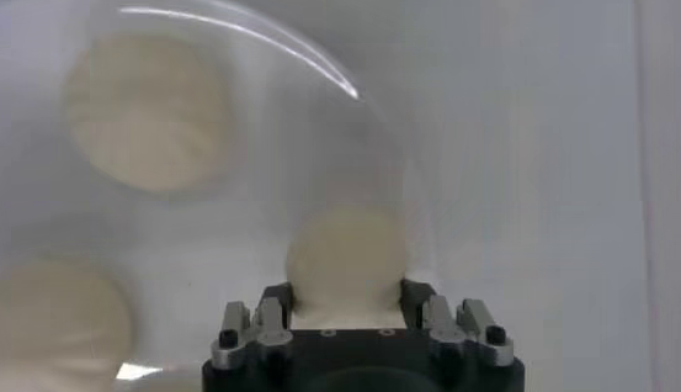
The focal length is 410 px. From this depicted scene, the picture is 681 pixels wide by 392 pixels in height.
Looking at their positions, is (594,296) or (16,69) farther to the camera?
(594,296)

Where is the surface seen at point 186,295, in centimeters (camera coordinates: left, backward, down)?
(8.9, -23.0, 5.7)

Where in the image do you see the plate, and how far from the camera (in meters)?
(254, 149), 0.237 meters

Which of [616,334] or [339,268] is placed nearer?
[339,268]

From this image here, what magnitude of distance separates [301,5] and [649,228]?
0.33 meters

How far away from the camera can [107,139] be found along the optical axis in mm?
214

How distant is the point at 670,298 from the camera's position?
0.34 metres

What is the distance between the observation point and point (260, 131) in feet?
0.78

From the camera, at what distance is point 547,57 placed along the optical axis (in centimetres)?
30.3

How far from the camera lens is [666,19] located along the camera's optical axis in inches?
13.03

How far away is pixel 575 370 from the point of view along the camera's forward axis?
317 mm

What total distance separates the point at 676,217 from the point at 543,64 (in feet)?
0.57

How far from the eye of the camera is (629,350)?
0.33 m

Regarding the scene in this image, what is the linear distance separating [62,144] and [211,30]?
10.0 cm

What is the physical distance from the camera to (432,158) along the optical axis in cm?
27.7

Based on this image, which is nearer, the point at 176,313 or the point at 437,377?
the point at 437,377

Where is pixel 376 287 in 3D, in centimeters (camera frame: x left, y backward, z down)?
(-2.0, -22.6, 5.1)

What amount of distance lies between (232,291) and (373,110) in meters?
0.14
